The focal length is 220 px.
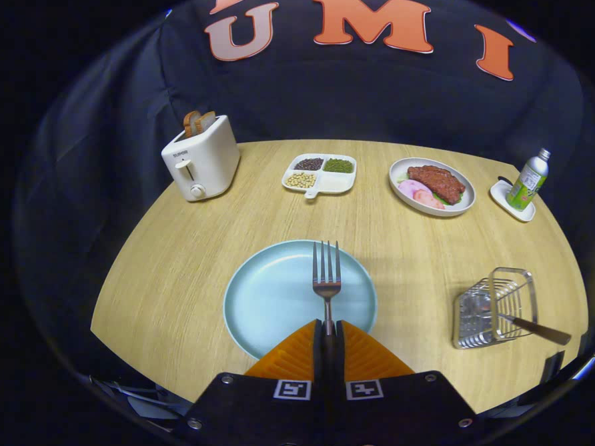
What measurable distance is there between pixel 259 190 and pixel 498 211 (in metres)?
0.55

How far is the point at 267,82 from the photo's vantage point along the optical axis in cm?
59.5

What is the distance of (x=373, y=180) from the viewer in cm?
46.2

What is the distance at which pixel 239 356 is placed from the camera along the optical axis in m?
0.23

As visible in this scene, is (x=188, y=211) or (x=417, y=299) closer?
(x=417, y=299)

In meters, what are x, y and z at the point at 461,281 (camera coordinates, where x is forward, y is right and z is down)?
(0.255, 0.249, 0.101)

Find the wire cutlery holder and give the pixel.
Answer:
(494,308)

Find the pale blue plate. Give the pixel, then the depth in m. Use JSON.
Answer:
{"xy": [271, 299], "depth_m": 0.278}

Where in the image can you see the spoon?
(531, 327)

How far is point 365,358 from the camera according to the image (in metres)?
0.08

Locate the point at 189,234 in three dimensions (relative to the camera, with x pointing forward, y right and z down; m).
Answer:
(0.406, -0.220, 0.023)

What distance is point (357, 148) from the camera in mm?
588

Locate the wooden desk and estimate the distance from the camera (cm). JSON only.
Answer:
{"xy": [177, 265], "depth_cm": 35.3}

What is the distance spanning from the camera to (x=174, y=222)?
17.38 inches

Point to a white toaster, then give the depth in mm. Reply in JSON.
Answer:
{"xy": [201, 164], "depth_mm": 401}

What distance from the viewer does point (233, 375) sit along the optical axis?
0.07 m

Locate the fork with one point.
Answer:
(326, 278)

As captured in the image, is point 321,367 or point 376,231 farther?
point 376,231

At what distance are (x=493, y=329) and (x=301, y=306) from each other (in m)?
0.23

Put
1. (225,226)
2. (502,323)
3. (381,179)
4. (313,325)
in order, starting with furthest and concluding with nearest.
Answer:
(381,179) > (225,226) > (502,323) > (313,325)

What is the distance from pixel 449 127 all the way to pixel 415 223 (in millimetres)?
516

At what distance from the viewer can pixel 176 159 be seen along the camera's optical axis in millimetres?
379

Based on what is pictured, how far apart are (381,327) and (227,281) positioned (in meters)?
0.24
